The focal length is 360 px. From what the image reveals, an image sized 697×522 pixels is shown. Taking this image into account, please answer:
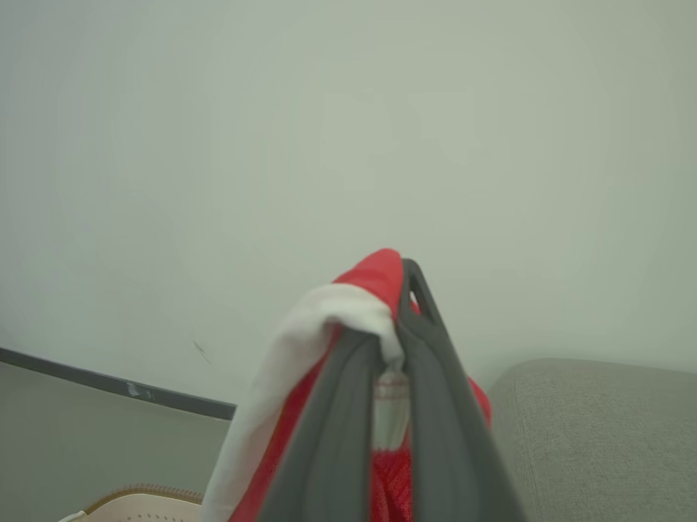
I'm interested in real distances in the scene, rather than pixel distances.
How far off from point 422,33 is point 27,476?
37.80 inches

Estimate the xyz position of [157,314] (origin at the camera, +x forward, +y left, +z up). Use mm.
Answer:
(757, 386, -108)

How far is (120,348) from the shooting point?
2.745 feet

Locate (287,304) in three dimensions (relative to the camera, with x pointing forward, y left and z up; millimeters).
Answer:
(646, 105, -77)

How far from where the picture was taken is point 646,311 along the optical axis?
454 mm

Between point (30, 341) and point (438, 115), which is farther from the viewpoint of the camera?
point (30, 341)

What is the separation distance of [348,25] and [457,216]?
0.28 m

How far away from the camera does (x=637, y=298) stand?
451 millimetres

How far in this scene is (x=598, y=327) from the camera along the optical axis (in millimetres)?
484

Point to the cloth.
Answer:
[316, 327]

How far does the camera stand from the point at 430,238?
0.52 m

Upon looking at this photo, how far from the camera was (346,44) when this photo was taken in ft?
1.49

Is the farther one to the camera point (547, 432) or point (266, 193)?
point (266, 193)

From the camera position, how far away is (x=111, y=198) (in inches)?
26.58

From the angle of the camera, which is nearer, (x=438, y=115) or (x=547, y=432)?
(x=547, y=432)

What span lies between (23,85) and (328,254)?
0.62 metres

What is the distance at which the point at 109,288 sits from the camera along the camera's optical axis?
0.77 metres

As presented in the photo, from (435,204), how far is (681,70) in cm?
30.7
